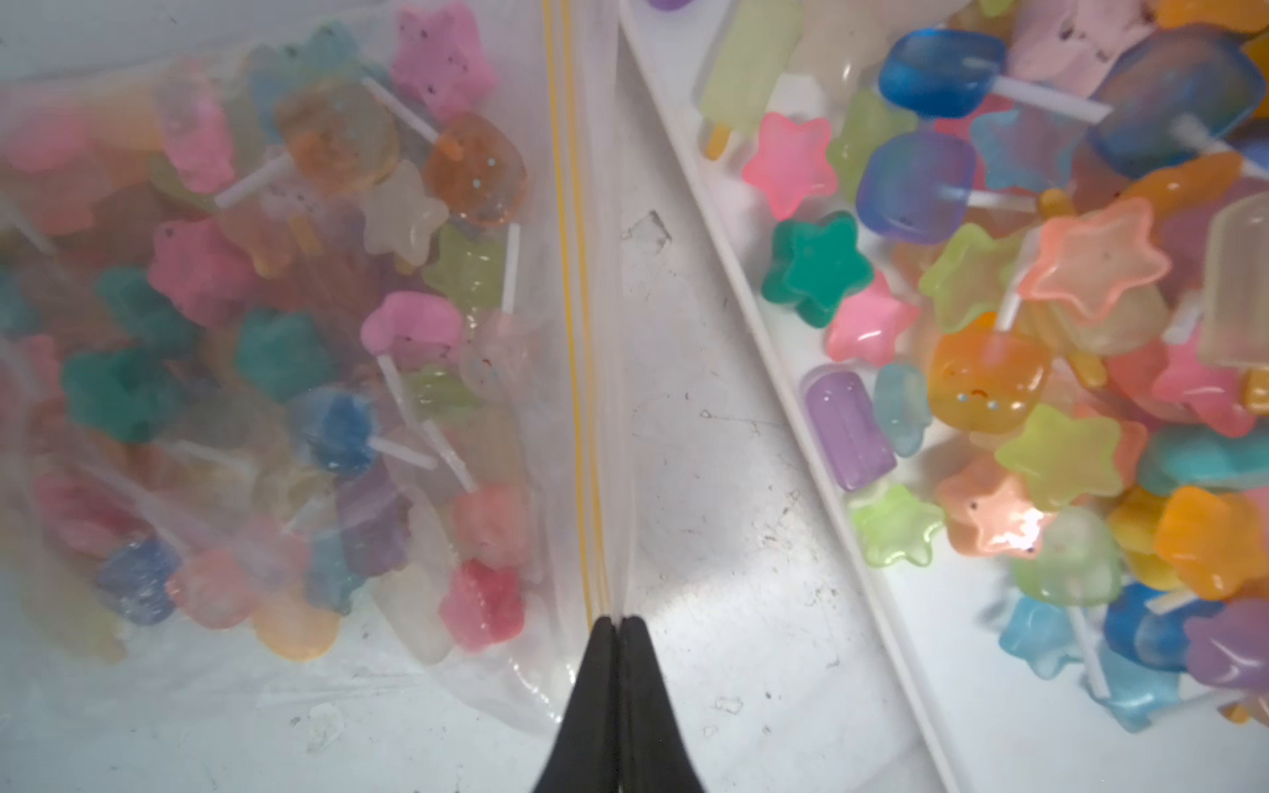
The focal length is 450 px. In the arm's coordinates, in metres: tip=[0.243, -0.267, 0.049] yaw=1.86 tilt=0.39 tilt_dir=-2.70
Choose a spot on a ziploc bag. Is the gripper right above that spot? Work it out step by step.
Ziploc bag: at (314, 493)
Going straight down, the gripper lands at: (632, 572)
Error right in the image ≈ -0.085 m
Error up in the image ≈ 0.022 m
Image right, in the arm's axes = (cos(yaw), sin(yaw)) = (cos(1.86), sin(1.86)) = (-0.285, 0.958)
Image up, in the arm's axes = (-sin(yaw), cos(yaw)) = (-0.958, -0.285)
Move = error right × image right + error up × image up = -0.085 × (-0.285, 0.958) + 0.022 × (-0.958, -0.285) = (0.003, -0.088) m
Target = tip + move = (0.243, -0.267) + (0.003, -0.088) = (0.246, -0.355) m
Distance to move = √(0.003² + (-0.088)²) = 0.088 m
Lined up (within 0.02 m)? 0.088 ≥ 0.02, so no
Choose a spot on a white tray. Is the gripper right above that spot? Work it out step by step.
White tray: at (1015, 731)
Going straight down, the gripper lands at: (632, 572)
Error right in the image ≈ 0.105 m
Error up in the image ≈ -0.040 m
Image right, in the arm's axes = (cos(yaw), sin(yaw)) = (cos(1.86), sin(1.86)) = (-0.285, 0.958)
Image up, in the arm's axes = (-sin(yaw), cos(yaw)) = (-0.958, -0.285)
Move = error right × image right + error up × image up = 0.105 × (-0.285, 0.958) + (-0.040) × (-0.958, -0.285) = (0.008, 0.112) m
Target = tip + move = (0.243, -0.267) + (0.008, 0.112) = (0.251, -0.155) m
Distance to move = √(0.008² + 0.112²) = 0.112 m
Lined up (within 0.02 m)? 0.112 ≥ 0.02, so no
